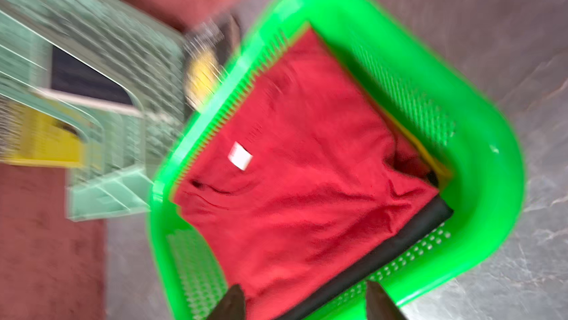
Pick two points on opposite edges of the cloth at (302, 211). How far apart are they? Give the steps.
Real size ≈ 21.2 cm
Edge pixels: (226, 122), (349, 265)
Apparent size = √((349 − 226)² + (265 − 122)²) = 189 px
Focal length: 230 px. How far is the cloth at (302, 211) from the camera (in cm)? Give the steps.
Depth = focal length × real size / apparent size = 230 × 21.2 / 189 = 25.8 cm
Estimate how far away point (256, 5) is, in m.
0.38
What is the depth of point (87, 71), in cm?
37.0
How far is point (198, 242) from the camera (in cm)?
34.6
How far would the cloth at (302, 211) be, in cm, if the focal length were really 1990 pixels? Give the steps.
Depth = focal length × real size / apparent size = 1990 × 21.2 / 189 = 223.2 cm
